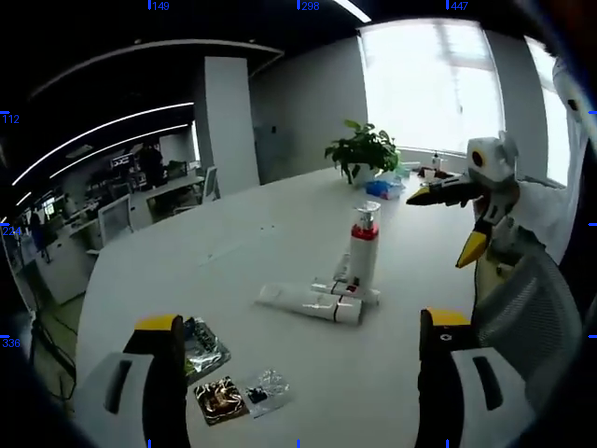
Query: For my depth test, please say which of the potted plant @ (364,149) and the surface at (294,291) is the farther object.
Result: The potted plant @ (364,149)
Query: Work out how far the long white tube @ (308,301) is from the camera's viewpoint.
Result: 30.8 cm
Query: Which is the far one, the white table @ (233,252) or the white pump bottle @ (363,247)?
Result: The white table
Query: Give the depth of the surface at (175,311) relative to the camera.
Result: 31.3 cm
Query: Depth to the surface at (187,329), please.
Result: 27.2 cm
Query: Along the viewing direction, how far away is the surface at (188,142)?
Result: 460.2 cm
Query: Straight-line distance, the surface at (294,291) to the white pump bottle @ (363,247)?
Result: 14.6 cm
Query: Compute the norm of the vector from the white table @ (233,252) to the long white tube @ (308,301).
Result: 29.1 cm
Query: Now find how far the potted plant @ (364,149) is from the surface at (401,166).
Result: 42.7 cm
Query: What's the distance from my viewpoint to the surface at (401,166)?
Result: 115.6 cm
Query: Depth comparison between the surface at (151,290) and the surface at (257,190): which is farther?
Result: The surface at (257,190)
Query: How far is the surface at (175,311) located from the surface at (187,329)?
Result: 6.7 cm
